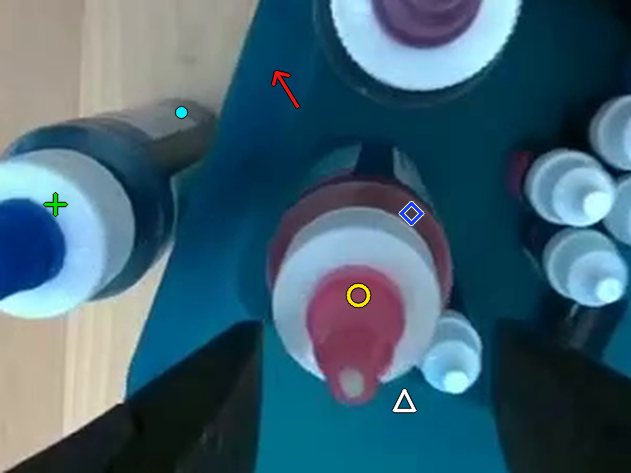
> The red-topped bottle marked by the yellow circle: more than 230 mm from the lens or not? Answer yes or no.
No
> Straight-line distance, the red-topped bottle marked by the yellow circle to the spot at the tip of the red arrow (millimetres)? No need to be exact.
roughly 69 mm
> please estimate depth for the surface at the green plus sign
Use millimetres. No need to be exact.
Somewhere near 110 mm.
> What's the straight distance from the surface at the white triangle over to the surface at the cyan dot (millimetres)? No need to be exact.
94 mm
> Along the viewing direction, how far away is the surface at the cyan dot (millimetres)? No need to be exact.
That's 179 mm.
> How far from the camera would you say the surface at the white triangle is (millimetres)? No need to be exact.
It's about 172 mm away.
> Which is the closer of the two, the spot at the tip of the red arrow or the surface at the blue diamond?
The surface at the blue diamond sits closer.
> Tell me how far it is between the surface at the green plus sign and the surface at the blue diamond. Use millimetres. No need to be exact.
Best guess: 58 mm.
